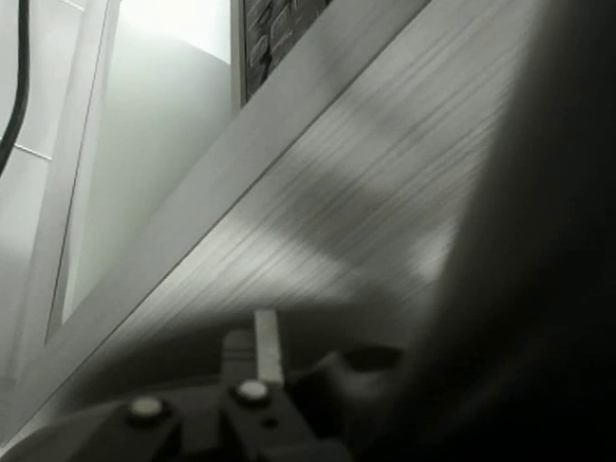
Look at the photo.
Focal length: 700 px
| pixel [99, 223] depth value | 19.0 inches. |
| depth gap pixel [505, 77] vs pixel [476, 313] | 3.4 inches. |
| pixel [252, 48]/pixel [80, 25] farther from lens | Pixel [80, 25]. |
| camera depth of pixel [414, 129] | 7.3 inches. |
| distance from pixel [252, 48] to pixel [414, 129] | 9.9 inches. |
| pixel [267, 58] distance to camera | 15.5 inches. |
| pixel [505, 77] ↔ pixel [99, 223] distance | 14.4 inches. |
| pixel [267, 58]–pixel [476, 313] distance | 12.8 inches. |
